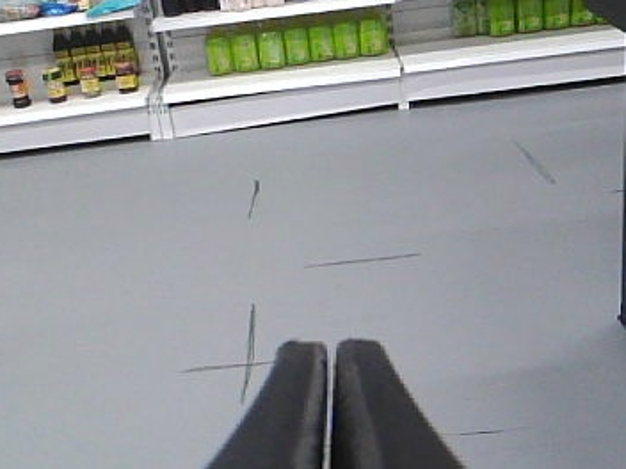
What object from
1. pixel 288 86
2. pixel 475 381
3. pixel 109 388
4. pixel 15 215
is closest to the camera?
pixel 475 381

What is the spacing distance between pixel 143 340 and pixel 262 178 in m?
0.938

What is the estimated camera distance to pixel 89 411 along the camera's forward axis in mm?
1785

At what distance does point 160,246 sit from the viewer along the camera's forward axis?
244.6cm

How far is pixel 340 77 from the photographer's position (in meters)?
3.260

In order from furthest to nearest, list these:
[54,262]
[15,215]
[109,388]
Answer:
[15,215] > [54,262] > [109,388]

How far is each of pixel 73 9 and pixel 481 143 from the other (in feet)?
5.144

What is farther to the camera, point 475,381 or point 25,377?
point 25,377

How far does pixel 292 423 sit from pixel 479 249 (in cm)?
213.9

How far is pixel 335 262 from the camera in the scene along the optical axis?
7.315 ft

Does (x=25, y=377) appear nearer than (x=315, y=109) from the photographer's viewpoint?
Yes

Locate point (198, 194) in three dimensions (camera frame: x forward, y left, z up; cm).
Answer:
(276.3, 36.2, 12.5)

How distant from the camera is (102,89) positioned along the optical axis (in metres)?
3.416

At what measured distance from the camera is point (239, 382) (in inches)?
71.04

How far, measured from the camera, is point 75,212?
9.023 feet

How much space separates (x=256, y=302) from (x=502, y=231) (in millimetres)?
666

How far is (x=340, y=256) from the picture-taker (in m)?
2.257

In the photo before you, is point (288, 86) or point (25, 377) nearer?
point (25, 377)

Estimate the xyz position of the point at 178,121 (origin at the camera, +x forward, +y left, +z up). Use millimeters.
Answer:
(3288, 506, 422)

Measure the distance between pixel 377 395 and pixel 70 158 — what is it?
128.00 inches

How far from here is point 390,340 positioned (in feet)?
6.149

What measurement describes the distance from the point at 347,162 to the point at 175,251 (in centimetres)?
72.3

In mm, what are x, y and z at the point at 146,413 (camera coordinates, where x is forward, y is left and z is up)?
(1756, 326, -350)
